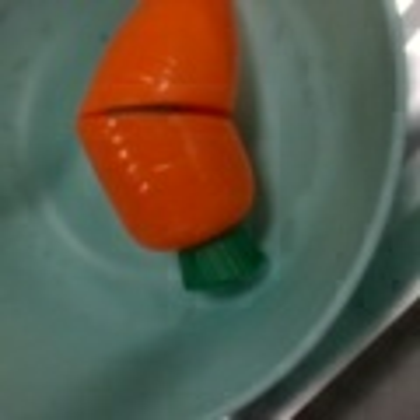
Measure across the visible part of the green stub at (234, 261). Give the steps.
Real span ~ 1.9 cm
Edge pixels: (188, 282), (261, 250)
Span in the image = sqrt((261 - 188)**2 + (282 - 250)**2) = 80 px
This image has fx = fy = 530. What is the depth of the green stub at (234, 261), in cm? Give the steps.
Distance from the camera = focal length * real span / span in the image = 530 * 1.9 / 80 = 12.6 cm
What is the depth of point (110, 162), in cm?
11.5
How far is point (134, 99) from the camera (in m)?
0.111
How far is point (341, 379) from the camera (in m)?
0.181
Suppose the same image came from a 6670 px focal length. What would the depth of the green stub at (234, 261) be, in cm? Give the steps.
Distance from the camera = focal length * real span / span in the image = 6670 * 1.9 / 80 = 158.4 cm
